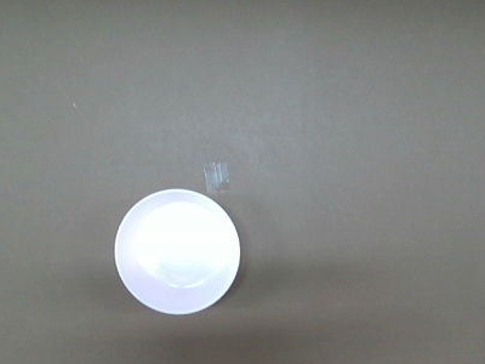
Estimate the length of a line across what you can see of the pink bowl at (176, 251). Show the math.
Physical span ≈ 12.2 cm
Edges: (177, 189), (177, 314)
Apparent span = 314 - 189 = 125 px
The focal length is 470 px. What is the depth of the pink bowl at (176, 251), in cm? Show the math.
Depth = focal length · physical span / apparent span = 470 · 12.2 / 125 = 45.9 cm
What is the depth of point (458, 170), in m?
0.483
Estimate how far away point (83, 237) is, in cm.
49.0
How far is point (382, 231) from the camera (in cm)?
48.9
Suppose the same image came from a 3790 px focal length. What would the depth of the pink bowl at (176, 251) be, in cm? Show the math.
Depth = focal length · physical span / apparent span = 3790 · 12.2 / 125 = 369.9 cm
